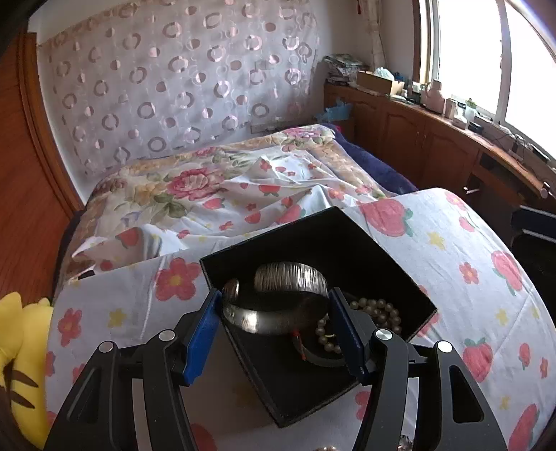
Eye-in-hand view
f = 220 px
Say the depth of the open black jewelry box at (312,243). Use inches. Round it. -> about 8in
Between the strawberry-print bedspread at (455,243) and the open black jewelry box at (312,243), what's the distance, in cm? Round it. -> about 21cm
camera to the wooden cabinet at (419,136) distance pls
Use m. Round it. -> about 1.11m
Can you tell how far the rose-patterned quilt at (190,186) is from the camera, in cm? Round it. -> about 85cm
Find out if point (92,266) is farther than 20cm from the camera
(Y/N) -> Y
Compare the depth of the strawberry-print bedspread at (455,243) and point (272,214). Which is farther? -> point (272,214)
